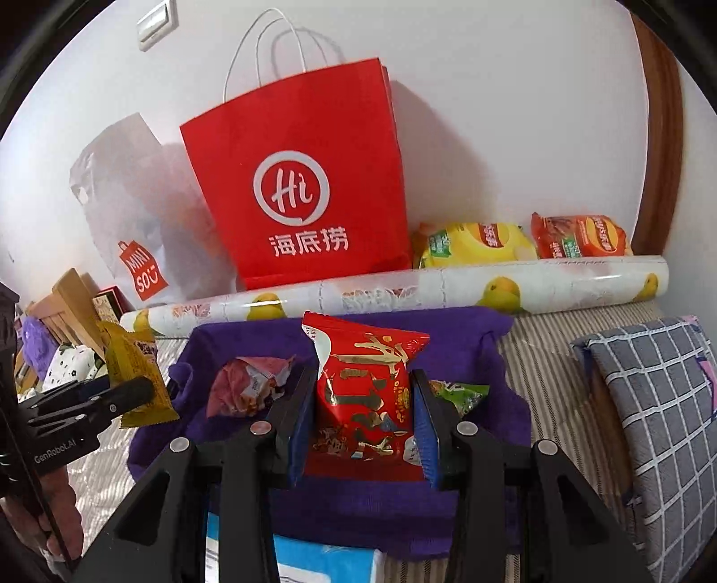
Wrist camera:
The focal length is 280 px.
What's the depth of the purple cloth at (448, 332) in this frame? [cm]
Its depth is about 24.7 centimeters.
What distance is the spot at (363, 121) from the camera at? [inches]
8.2 inches from the camera.
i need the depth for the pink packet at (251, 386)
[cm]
The depth is 21.9 centimeters.
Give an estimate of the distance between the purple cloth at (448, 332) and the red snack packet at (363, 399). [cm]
~17.1 centimeters
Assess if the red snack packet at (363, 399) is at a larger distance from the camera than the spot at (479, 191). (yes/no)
No.
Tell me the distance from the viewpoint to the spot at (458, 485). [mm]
I'd say 61 millimeters.
